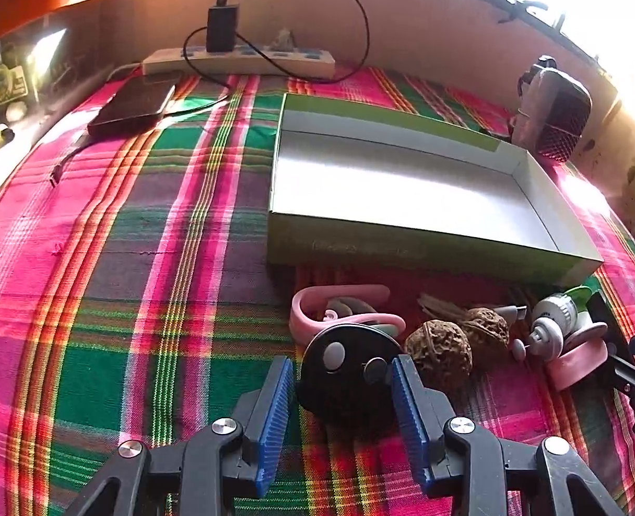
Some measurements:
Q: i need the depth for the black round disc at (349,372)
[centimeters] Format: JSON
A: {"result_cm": 11.2}
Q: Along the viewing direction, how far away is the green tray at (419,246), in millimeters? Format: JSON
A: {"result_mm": 154}
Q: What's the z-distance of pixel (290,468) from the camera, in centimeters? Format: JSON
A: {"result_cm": 10.2}
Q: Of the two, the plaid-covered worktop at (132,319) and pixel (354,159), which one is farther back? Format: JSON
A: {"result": "pixel (354,159)"}
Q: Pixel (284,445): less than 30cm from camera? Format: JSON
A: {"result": true}
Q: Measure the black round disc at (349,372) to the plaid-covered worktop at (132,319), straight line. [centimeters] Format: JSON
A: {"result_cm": 10.2}
